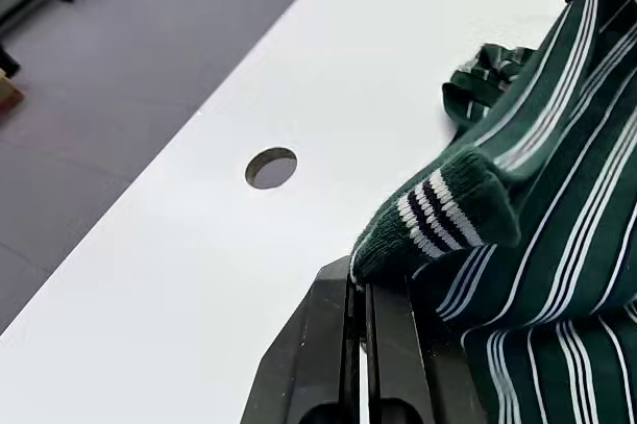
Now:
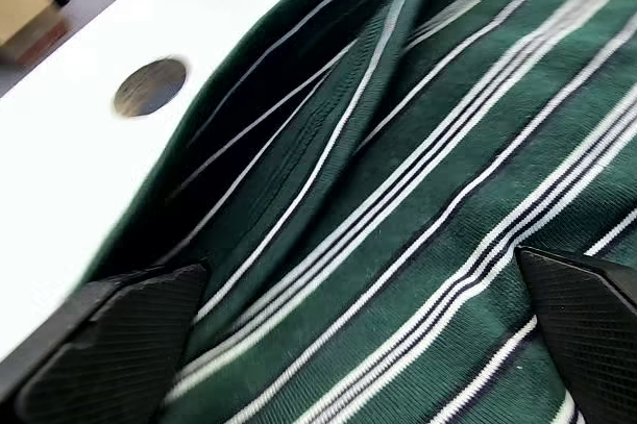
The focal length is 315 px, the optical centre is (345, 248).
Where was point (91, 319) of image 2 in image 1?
on the gripper
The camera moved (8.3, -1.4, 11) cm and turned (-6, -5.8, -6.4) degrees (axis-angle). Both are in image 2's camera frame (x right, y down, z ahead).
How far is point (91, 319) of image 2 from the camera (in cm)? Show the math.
Same point in image 1: it moves with the camera, so can't triangulate
Depth ≈ 5.8 cm
